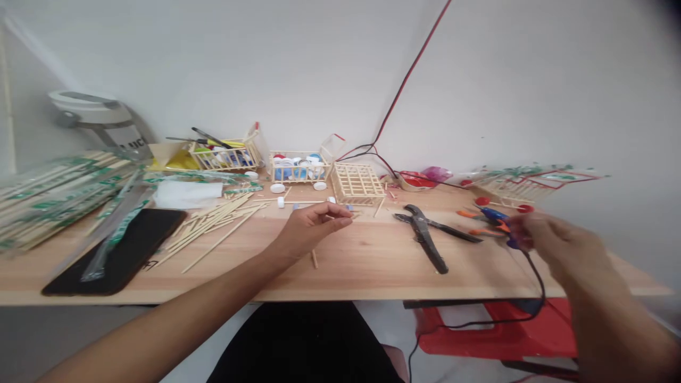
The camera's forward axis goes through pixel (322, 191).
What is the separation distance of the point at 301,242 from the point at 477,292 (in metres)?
0.321

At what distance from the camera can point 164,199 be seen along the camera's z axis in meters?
0.322

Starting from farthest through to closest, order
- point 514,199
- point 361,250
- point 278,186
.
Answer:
point 514,199 > point 278,186 > point 361,250

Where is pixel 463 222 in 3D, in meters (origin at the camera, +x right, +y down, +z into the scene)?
(0.350, 0.101, 0.420)

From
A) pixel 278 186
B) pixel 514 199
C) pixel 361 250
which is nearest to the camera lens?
pixel 361 250

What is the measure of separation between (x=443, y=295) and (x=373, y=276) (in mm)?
116

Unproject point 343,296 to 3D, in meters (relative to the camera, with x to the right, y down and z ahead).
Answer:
(0.031, 0.212, 0.256)

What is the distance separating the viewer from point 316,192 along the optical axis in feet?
1.418

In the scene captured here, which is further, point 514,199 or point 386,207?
point 514,199

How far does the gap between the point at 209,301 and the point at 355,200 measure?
0.330 metres

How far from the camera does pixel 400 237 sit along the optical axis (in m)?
0.343

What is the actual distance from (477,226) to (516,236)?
16.6 centimetres

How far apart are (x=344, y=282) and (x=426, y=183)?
41.7cm

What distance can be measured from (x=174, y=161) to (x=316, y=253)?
0.389 m

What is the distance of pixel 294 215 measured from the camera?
0.231m

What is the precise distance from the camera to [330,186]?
1.481 ft

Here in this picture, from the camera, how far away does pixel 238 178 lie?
1.296ft

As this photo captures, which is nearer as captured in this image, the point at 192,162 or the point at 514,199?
the point at 192,162

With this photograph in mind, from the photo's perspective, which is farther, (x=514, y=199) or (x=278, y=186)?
(x=514, y=199)

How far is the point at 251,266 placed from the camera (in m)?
0.193

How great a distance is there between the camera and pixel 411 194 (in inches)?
19.36

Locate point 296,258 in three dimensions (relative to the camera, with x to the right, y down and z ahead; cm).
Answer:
(-3.2, 10.9, 20.7)

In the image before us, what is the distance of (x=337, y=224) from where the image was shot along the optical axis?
0.234m
